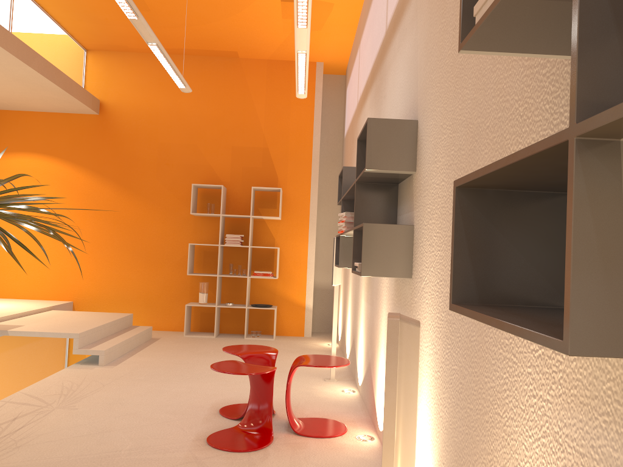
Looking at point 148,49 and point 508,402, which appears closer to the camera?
point 508,402

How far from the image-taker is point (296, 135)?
755 centimetres

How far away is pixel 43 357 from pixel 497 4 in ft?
23.3

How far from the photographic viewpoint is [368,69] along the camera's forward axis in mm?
4959

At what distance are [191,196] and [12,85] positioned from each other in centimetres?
241

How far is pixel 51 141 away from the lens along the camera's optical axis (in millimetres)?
7471

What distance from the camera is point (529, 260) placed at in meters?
1.09

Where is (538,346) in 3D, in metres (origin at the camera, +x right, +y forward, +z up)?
(0.52, 1.24, -0.26)

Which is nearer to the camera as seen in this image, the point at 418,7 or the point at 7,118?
the point at 418,7

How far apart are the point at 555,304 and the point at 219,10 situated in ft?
19.3

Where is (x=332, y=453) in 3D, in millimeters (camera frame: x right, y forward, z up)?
(122, 3133, -1281)

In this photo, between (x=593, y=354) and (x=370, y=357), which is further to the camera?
(x=370, y=357)

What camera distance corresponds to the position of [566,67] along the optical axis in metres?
1.17

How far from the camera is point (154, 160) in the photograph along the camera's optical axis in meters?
7.49

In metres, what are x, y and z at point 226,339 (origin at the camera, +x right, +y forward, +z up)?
(-1.09, 6.94, -1.36)

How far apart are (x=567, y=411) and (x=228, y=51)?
7.05 metres

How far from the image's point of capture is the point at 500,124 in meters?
1.55

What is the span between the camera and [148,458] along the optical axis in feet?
9.64

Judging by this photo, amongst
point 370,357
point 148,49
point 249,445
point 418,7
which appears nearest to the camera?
point 418,7

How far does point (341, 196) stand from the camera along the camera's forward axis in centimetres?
466

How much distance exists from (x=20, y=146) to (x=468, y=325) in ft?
24.4

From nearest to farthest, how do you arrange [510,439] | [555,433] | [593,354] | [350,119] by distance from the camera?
1. [593,354]
2. [555,433]
3. [510,439]
4. [350,119]

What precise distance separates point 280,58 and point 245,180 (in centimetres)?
177
